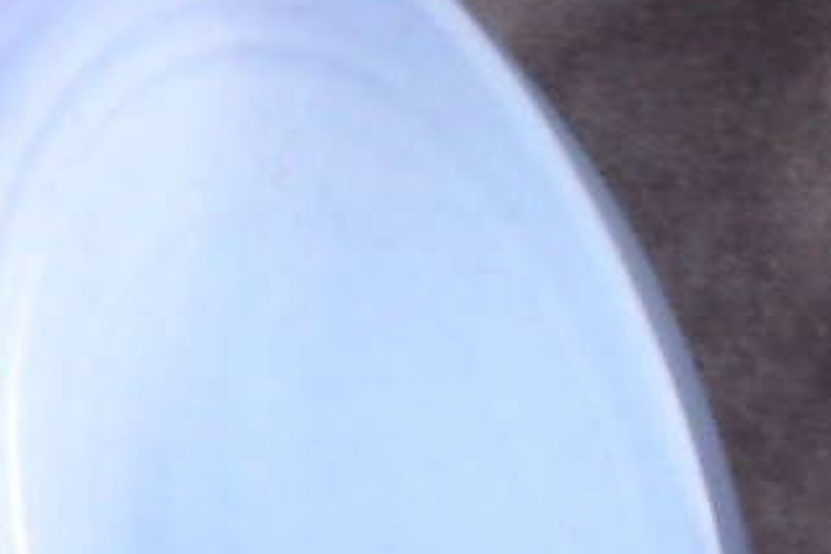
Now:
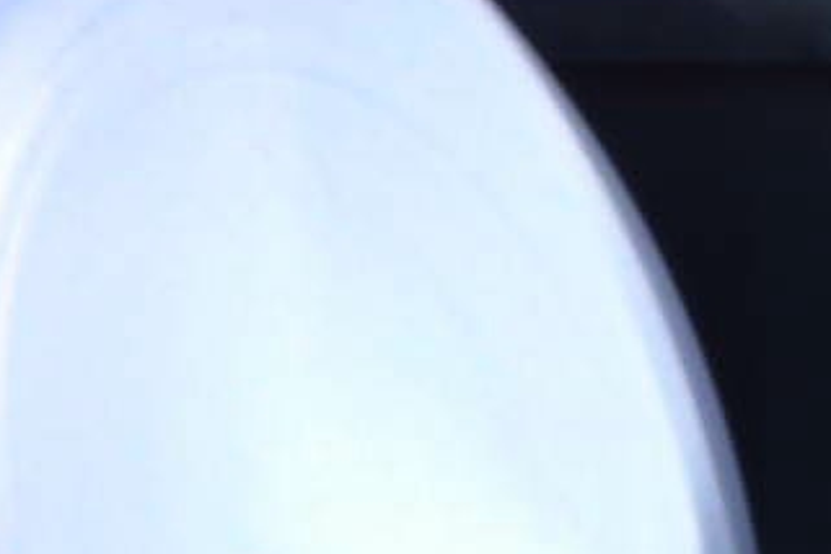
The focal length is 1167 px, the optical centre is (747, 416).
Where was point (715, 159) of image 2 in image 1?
out of view
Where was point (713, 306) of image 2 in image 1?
out of view
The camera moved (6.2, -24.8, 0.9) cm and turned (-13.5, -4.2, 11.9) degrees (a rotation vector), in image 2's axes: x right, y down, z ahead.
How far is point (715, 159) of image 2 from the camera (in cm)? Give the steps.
In image 1: out of view, so can't triangulate
Depth ≈ 12.7 cm
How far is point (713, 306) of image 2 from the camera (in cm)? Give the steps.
In image 1: out of view, so can't triangulate
Depth ≈ 13.1 cm
